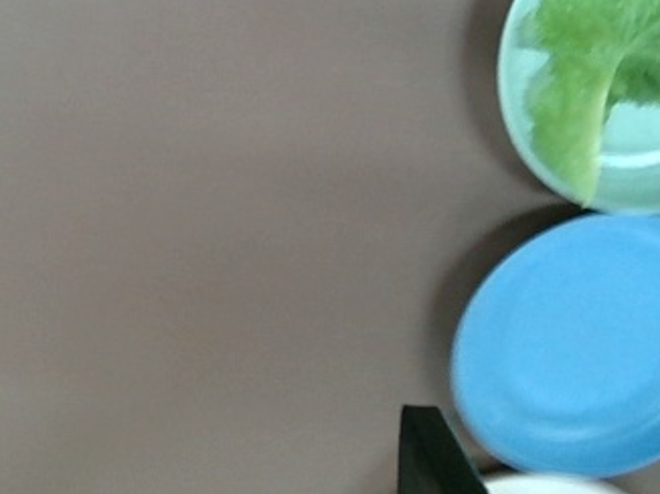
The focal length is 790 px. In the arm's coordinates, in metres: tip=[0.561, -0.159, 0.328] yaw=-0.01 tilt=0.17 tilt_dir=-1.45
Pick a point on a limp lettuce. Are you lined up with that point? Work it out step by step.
Limp lettuce: pixel (648, 21)
Going straight down, the gripper lands at: (187, 115)
Gap right in the image: about 0.270 m
Gap up in the image: about 0.056 m
Image right, in the arm's axes = (cos(yaw), sin(yaw)) = (cos(-0.01), sin(-0.01)) = (1.000, -0.010)
Image up, in the arm's axes = (-sin(yaw), cos(yaw)) = (0.010, 1.000)
Move = gap right * image right + gap up * image up = 0.270 * (1.000, -0.010) + 0.056 * (0.010, 1.000) = (0.271, 0.053) m
Goal = tip + move = (0.561, -0.159) + (0.271, 0.053) = (0.832, -0.106) m
Distance to move = sqrt(0.271^2 + 0.053^2) = 0.276 m
Lined up (within 0.02 m)? 0.276 >= 0.02, so no
